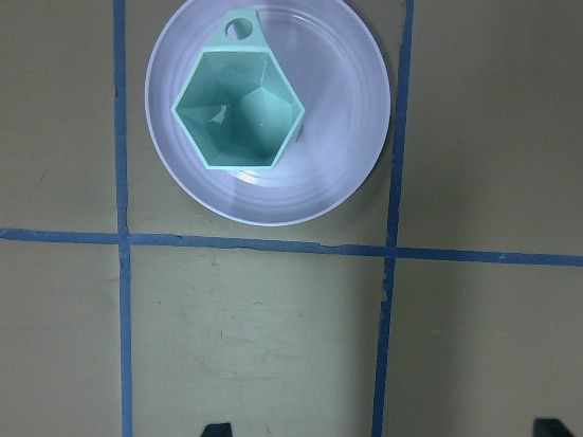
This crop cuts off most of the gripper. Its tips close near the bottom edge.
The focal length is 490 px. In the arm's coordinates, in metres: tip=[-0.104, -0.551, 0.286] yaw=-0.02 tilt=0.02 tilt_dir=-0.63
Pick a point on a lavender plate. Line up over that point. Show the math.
Lavender plate: pixel (344, 147)
Spot straight below the gripper: (351, 277)
Error right in the image: about -0.004 m
Error up in the image: about 0.117 m
Image right, in the arm's axes = (cos(yaw), sin(yaw)) = (cos(-0.02), sin(-0.02)) = (1.000, -0.020)
Image up, in the arm's axes = (-sin(yaw), cos(yaw)) = (0.020, 1.000)
Move = error right * image right + error up * image up = -0.004 * (1.000, -0.020) + 0.117 * (0.020, 1.000) = (-0.002, 0.117) m
Target = tip + move = (-0.104, -0.551) + (-0.002, 0.117) = (-0.106, -0.434) m
Distance to move = sqrt((-0.002)^2 + 0.117^2) = 0.117 m
Already lined up (within 0.02 m)? 0.117 >= 0.02, so no
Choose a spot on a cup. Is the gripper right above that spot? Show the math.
Cup: pixel (238, 111)
Spot straight below the gripper: (351, 277)
Error right in the image: about -0.095 m
Error up in the image: about 0.149 m
Image right, in the arm's axes = (cos(yaw), sin(yaw)) = (cos(-0.02), sin(-0.02)) = (1.000, -0.020)
Image up, in the arm's axes = (-sin(yaw), cos(yaw)) = (0.020, 1.000)
Move = error right * image right + error up * image up = -0.095 * (1.000, -0.020) + 0.149 * (0.020, 1.000) = (-0.092, 0.151) m
Target = tip + move = (-0.104, -0.551) + (-0.092, 0.151) = (-0.196, -0.400) m
Distance to move = sqrt((-0.092)^2 + 0.151^2) = 0.177 m
Lined up (within 0.02 m)? 0.177 >= 0.02, so no
